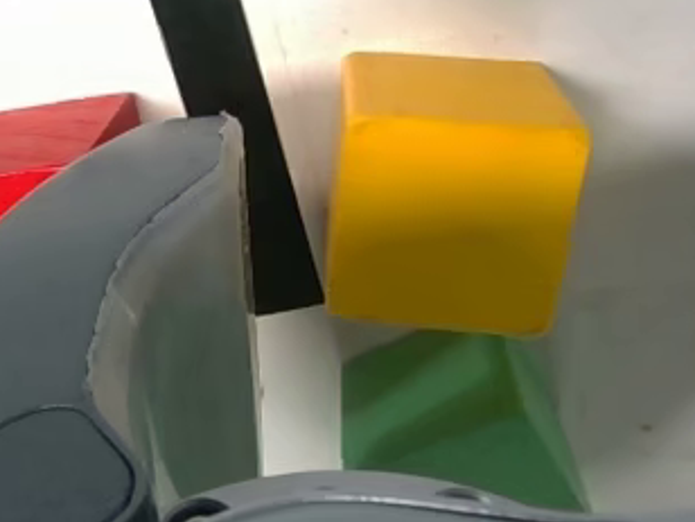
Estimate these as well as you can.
### Let me check the distance from the yellow cube seen at (454, 188) to the surface at (669, 206).
A) 0.9 inches B) 2.8 inches C) 5.0 inches D) 1.6 inches
B)

### Seen from the camera, which is farther off, the yellow cube seen at (454, 188) or the surface at (669, 206)?
A) the surface at (669, 206) B) the yellow cube seen at (454, 188)
A)

### How far from the camera would you say the surface at (562, 410) is?
A) 5.6 inches B) 8.8 inches
B)

